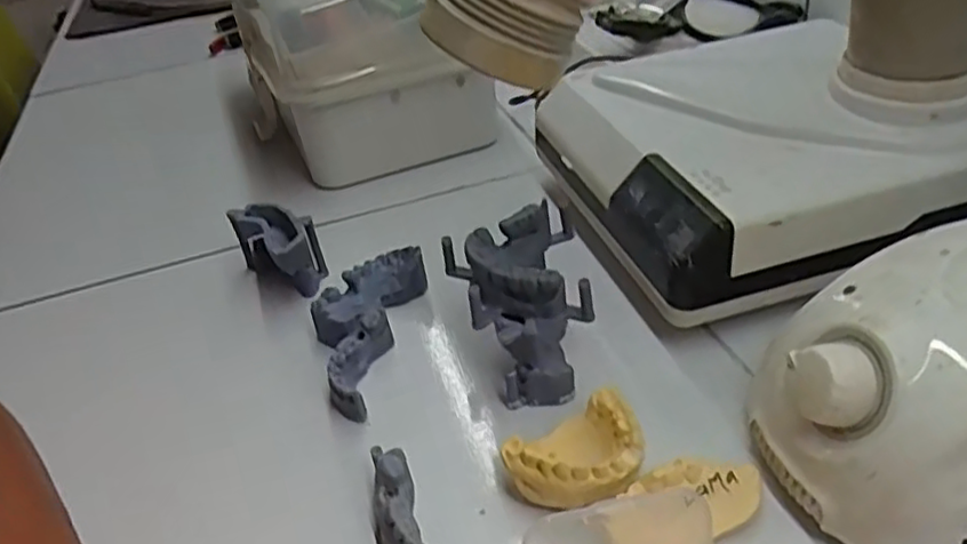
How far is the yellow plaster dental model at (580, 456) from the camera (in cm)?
29.8
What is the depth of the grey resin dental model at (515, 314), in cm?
35.1
